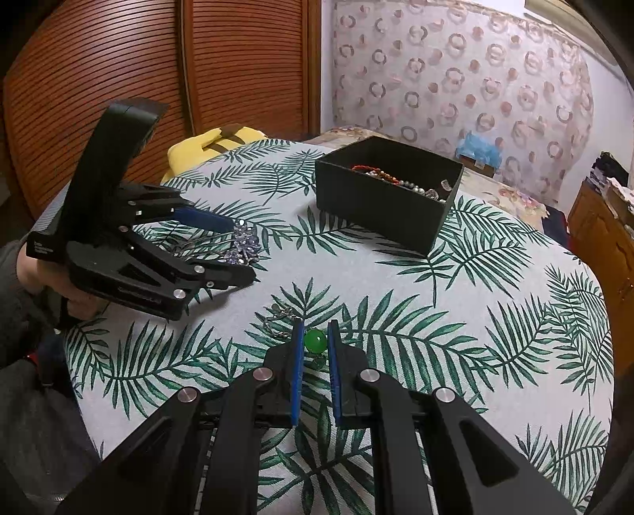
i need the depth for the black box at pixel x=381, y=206 20.4 cm.
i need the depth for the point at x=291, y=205 26.4 cm.
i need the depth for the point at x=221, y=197 28.6 cm.
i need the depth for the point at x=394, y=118 174.6 cm.
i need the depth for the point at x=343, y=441 10.8 cm.
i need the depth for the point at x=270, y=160 36.7 cm.
